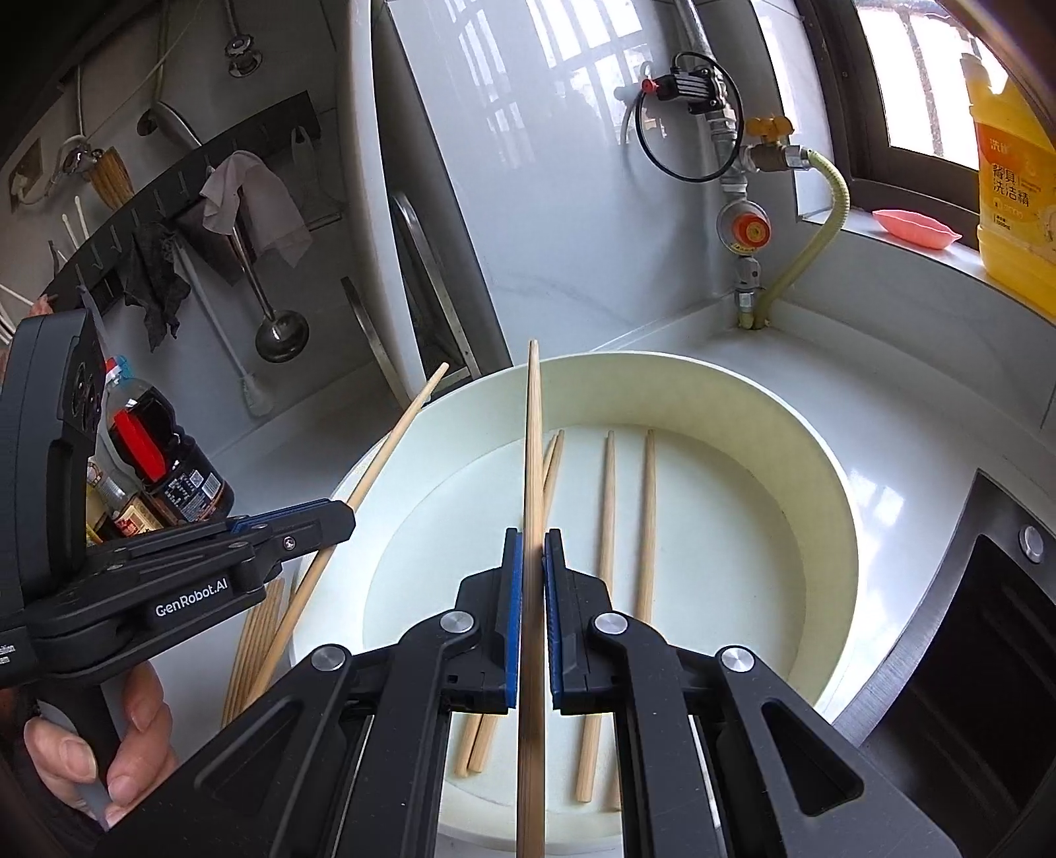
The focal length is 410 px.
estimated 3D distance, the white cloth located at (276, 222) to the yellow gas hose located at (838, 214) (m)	0.548
